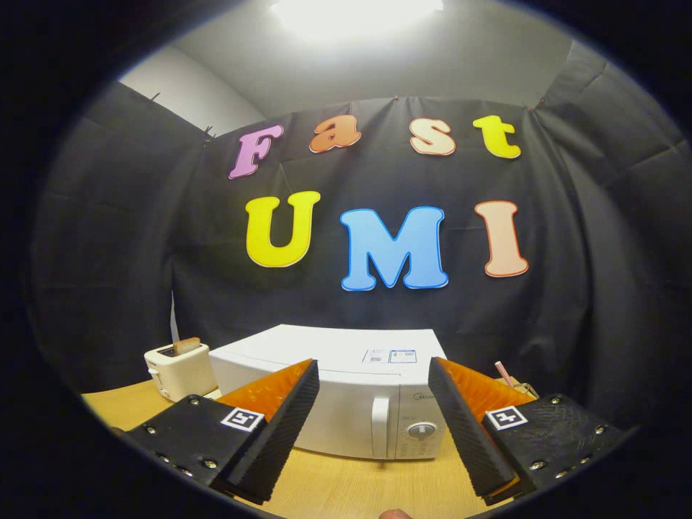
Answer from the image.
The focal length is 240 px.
- Is it the spot at 521,137 or the spot at 427,367 that's closer to the camera?
- The spot at 427,367.
- Does the gap between the lens and the spot at 322,295 exceed 53 centimetres? Yes or no?
- Yes.
- Say which is more distant from the camera: the spot at 338,391 or the spot at 487,367.
- The spot at 487,367.
- how far behind the spot at 574,331, depth-wise, is the spot at 220,225? Report lengths in centimetres. Roughly is fine. Say it as you would aloud.
- Fifty-one centimetres.
- Judging from the image, how far is the spot at 574,331 from the spot at 487,367? Report lengths in centimetres. Roughly is fine. Say it as you would aloud.
- Thirty-two centimetres.
- What is the Euclidean distance between the spot at 521,137 and the spot at 338,391? Report lengths in centimetres. Roughly is fine. Say it as you would aloud.
- One hundred eleven centimetres.
